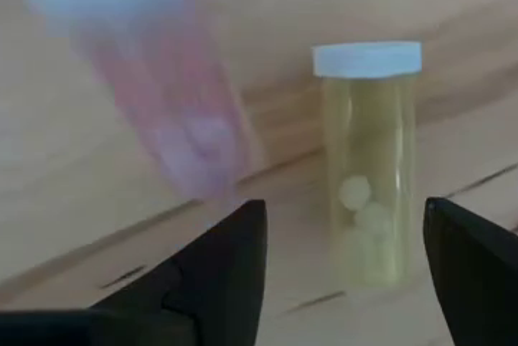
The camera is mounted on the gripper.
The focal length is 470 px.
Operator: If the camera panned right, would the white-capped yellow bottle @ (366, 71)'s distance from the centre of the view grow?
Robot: no
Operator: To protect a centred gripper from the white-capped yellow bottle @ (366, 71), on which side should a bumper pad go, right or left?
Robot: right
